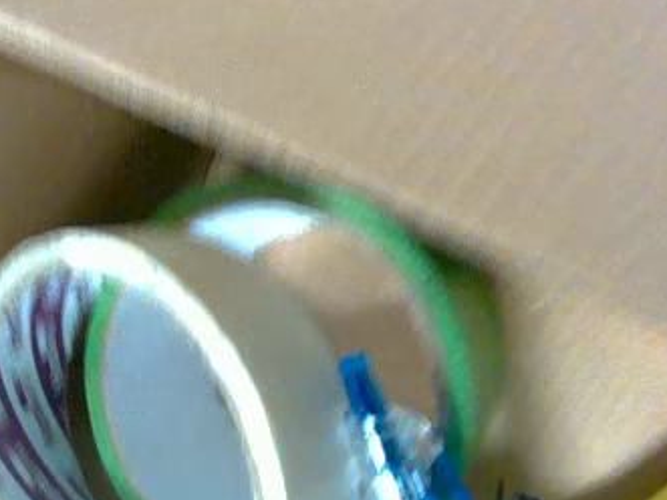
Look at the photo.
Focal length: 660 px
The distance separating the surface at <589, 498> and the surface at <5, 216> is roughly 0.152 metres.
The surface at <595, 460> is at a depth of 0.162 metres.
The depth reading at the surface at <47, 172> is 0.144 metres.
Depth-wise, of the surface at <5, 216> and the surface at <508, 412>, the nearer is the surface at <5, 216>.
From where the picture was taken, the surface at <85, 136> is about 0.150 metres away.
